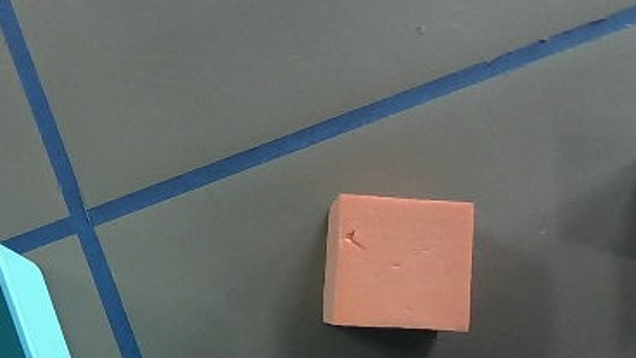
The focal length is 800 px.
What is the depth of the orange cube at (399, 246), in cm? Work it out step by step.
Real size ≈ 5.8 cm
Edges: (395, 326), (402, 200)
Apparent size = sqrt((402 - 395)^2 + (326 - 200)^2) = 126 px
Depth = focal length * real size / apparent size = 800 * 5.8 / 126 = 36.8 cm
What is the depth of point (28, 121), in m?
0.429
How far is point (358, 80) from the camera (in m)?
0.432
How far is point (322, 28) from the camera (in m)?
0.434
